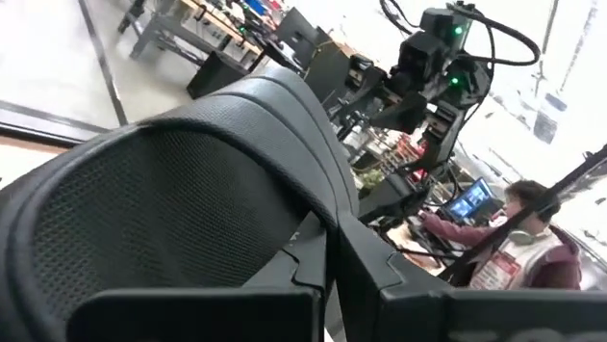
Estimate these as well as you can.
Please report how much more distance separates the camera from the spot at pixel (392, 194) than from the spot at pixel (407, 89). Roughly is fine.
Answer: 0.22 m
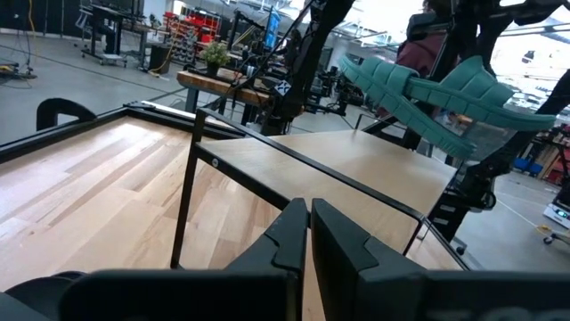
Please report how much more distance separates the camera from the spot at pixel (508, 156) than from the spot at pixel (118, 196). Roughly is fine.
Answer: 0.35 m
